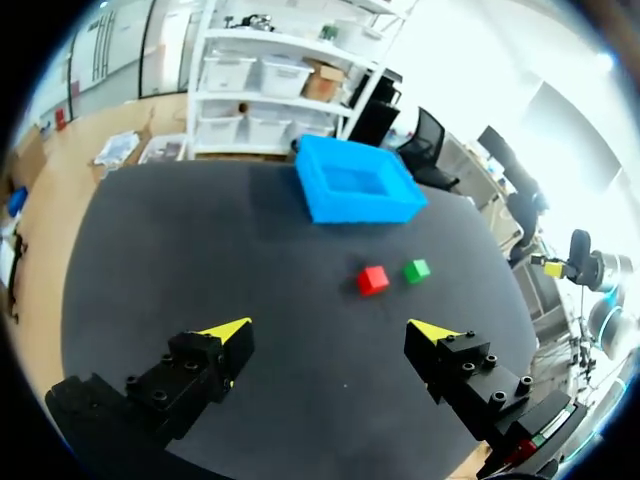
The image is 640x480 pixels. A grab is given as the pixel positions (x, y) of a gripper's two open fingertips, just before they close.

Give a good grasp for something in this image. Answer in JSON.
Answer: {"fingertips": [[405, 257], [420, 290]]}

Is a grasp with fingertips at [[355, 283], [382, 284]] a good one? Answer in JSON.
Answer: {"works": true}

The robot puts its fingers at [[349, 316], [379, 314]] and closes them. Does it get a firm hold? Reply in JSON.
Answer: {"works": false, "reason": "misses"}

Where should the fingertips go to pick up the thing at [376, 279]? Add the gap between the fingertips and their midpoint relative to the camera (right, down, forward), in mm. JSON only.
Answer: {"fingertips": [[351, 262], [378, 306]], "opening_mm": 77, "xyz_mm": [52, 58, 299]}

